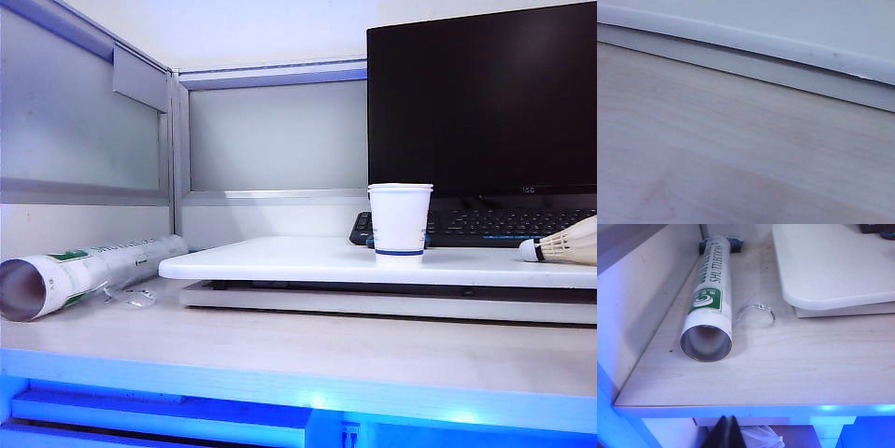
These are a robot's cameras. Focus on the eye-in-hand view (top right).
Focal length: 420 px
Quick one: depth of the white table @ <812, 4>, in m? 0.272
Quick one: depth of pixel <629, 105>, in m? 0.327
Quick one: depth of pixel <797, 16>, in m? 0.267
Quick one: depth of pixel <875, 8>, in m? 0.256
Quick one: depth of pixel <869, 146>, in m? 0.264
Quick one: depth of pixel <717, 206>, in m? 0.255
